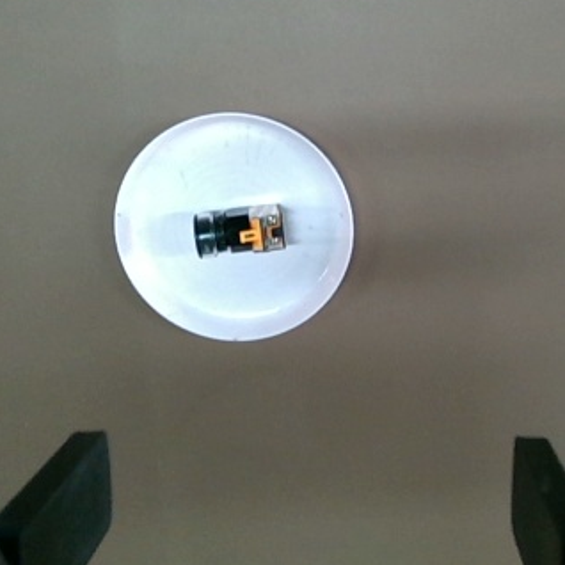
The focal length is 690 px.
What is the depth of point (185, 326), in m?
0.56
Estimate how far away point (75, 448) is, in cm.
14.1
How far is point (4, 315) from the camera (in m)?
0.57
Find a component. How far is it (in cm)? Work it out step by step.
Location: (246, 228)
Edges: (194, 235), (282, 226)
Apparent size = √((282 − 194)² + (235 − 226)²) = 88 px
True size ≈ 6.6 cm
Distance = focal length × true size ÷ apparent size = 690 × 6.6 ÷ 88 = 51.8 cm
